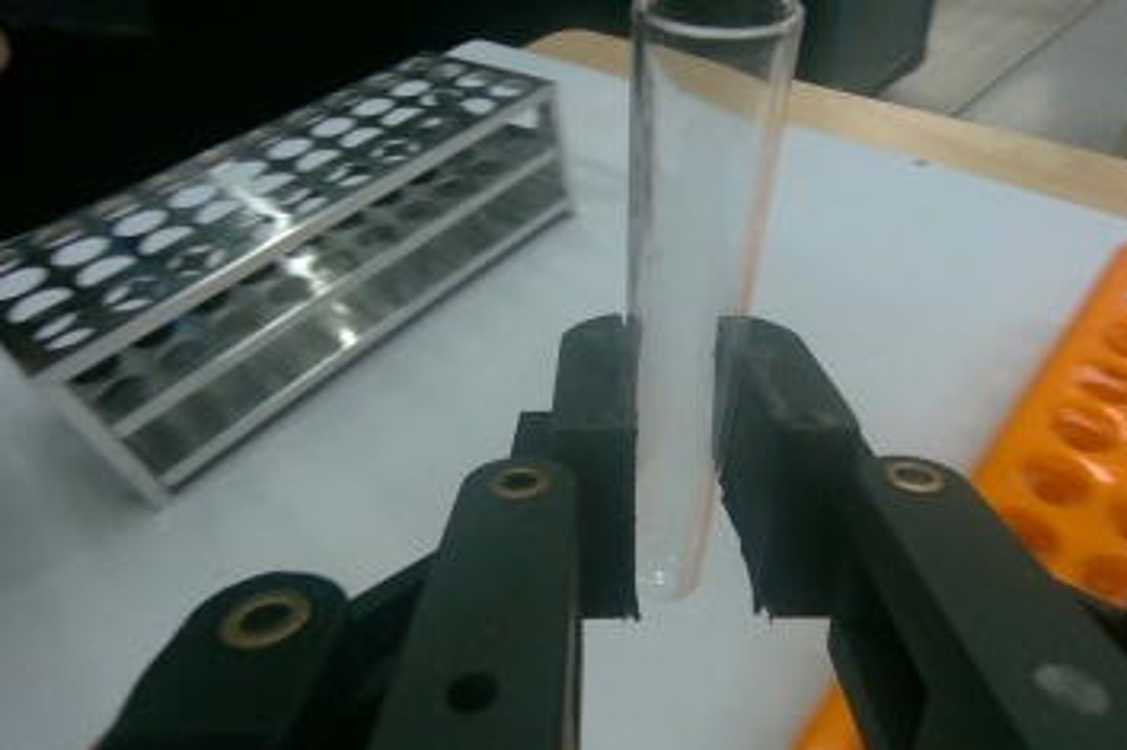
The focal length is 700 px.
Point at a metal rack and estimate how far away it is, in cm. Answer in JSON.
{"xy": [177, 307], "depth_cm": 24.0}
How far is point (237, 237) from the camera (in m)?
0.261
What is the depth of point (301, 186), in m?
0.283
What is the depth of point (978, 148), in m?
0.433
